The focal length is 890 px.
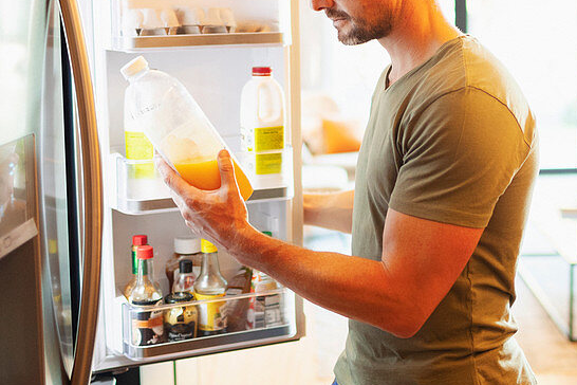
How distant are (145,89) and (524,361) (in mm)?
806

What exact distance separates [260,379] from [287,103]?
6.86 feet

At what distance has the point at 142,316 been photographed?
1.69 meters

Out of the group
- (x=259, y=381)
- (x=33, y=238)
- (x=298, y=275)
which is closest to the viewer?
(x=33, y=238)

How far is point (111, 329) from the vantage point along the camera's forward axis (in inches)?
68.4

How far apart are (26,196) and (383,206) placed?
1.83 ft

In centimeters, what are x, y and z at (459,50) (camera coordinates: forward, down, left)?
(134, -22, -26)

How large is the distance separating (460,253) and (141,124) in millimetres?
599

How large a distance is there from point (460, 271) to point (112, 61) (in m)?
0.83

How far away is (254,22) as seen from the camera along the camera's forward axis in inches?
68.0

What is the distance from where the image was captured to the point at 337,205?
183 centimetres

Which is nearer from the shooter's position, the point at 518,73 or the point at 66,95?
the point at 66,95

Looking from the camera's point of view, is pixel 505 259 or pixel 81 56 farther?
pixel 505 259

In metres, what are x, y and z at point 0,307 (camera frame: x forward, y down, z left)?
(1.12, 0.14, 0.34)

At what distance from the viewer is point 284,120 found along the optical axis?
175 centimetres

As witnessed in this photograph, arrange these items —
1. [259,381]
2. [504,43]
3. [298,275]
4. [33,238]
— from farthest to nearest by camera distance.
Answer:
[504,43]
[259,381]
[298,275]
[33,238]

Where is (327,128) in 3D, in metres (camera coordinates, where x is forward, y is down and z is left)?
(5.91, -0.42, -0.26)

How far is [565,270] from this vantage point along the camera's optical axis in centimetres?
480

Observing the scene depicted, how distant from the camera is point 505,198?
1.39 meters

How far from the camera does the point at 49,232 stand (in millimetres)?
1243

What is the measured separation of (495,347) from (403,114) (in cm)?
41

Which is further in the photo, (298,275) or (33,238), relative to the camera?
(298,275)

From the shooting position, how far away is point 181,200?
1.44m
